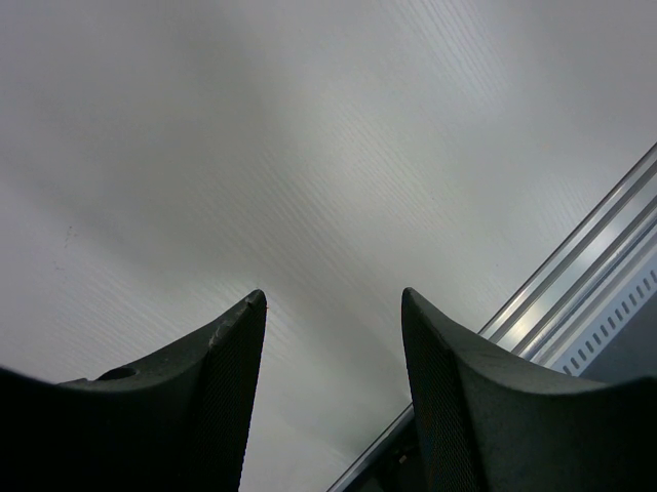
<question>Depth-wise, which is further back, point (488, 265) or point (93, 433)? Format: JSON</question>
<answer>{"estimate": "point (488, 265)"}</answer>
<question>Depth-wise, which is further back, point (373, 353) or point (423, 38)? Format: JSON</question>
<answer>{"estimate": "point (373, 353)"}</answer>
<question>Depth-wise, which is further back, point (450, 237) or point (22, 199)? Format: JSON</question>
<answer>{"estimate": "point (450, 237)"}</answer>
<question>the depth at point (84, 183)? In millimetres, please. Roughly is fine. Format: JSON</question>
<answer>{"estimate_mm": 235}</answer>
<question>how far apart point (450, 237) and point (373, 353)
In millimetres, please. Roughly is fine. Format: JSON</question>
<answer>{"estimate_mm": 112}</answer>
